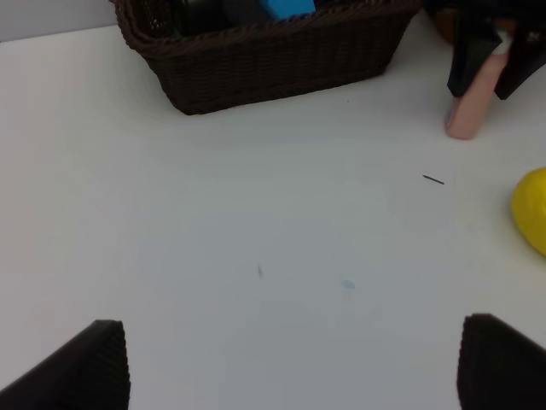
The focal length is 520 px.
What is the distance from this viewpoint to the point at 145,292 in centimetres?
41.4

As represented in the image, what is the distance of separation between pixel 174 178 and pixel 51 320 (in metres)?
0.161

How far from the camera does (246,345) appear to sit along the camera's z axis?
1.272 feet

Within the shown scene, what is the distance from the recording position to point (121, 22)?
461 mm

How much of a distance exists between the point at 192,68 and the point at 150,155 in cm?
9.3

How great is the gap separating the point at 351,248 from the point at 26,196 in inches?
11.57

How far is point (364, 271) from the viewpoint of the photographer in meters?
0.428

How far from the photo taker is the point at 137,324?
1.304ft

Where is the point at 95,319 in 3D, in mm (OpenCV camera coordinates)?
(-140, 85, 400)

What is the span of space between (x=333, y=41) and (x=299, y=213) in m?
0.172

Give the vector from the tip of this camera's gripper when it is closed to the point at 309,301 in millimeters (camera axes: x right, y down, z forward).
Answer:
(22, 43, 287)

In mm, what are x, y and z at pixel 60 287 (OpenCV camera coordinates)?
(-173, 63, 416)

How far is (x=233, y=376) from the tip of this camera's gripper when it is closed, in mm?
268

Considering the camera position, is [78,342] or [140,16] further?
[140,16]

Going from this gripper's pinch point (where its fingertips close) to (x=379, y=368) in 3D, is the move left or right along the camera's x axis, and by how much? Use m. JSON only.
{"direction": "right", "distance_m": 0.070}

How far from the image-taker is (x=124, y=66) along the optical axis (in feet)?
1.904

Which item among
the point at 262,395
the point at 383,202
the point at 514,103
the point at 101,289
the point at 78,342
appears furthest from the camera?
the point at 514,103

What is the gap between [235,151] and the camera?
0.507 m

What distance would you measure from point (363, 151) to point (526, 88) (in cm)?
21.0

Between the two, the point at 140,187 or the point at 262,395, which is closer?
the point at 262,395

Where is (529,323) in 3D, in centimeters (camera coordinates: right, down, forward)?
(19.3, 8.8, 40.1)

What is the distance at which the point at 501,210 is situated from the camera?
46.8 centimetres

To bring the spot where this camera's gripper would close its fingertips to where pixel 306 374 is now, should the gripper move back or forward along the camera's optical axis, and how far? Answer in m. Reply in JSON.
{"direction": "forward", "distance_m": 0.251}

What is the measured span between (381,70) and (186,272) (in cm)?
31.0

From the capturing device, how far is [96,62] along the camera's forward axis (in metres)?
0.584

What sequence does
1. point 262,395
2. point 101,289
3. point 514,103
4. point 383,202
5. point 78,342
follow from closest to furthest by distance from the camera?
1. point 78,342
2. point 262,395
3. point 101,289
4. point 383,202
5. point 514,103
